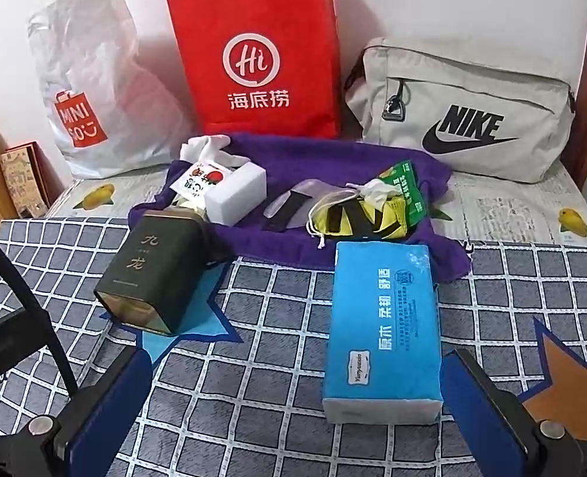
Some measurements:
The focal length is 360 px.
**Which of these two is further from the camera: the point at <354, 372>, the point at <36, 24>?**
point at <36, 24>

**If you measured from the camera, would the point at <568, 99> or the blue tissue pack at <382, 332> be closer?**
blue tissue pack at <382, 332>

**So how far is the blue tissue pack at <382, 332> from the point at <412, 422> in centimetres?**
8.1

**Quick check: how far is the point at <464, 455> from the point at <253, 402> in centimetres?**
18.1

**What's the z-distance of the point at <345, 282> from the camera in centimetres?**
30.4

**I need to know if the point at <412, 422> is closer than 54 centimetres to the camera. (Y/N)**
Y

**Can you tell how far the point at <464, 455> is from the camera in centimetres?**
22.1

